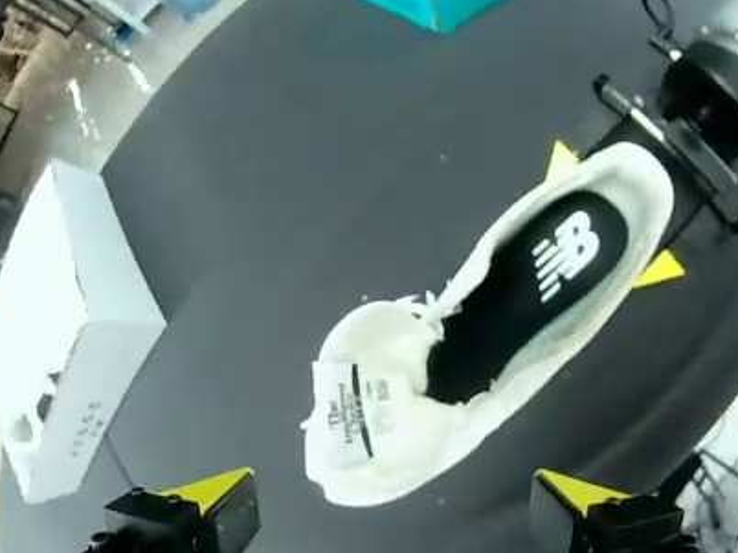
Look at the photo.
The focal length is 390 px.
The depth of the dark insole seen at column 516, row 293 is 233mm.
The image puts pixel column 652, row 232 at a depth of 159mm.
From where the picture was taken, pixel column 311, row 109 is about 347mm away.
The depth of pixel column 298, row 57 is 368mm.
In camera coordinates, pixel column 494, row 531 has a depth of 236mm.
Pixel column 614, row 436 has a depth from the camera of 221mm.
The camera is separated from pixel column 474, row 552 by 238mm.
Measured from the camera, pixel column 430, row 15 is 295mm away.
